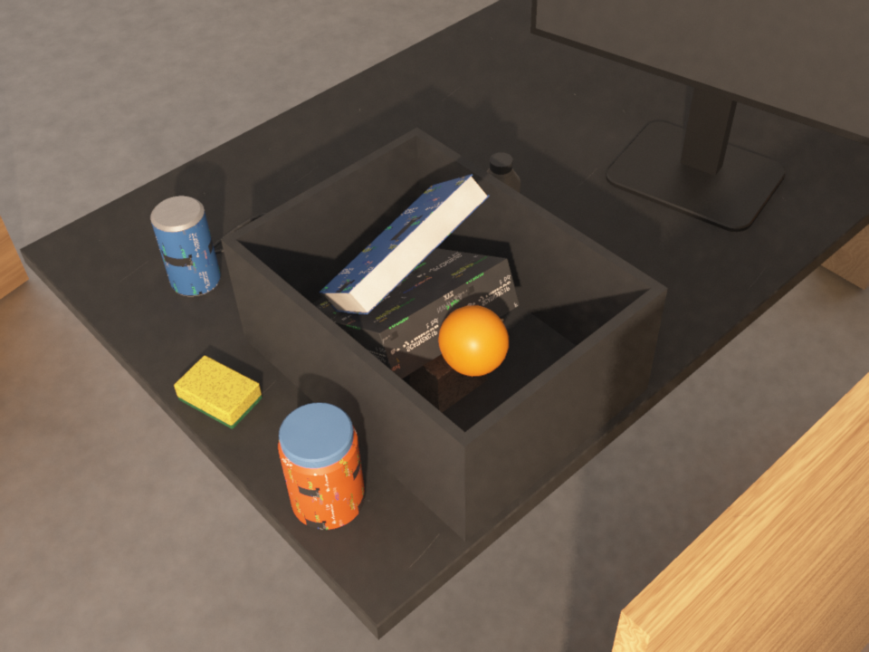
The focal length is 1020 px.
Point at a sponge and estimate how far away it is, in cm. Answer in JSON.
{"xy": [218, 391], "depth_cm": 118.6}
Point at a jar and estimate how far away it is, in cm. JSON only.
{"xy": [321, 465], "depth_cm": 100.4}
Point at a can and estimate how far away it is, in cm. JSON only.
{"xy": [186, 245], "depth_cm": 126.4}
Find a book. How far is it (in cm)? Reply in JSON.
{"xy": [403, 245], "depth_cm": 105.4}
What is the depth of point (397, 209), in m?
1.333
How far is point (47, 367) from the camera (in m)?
2.413
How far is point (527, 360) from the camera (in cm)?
123.9
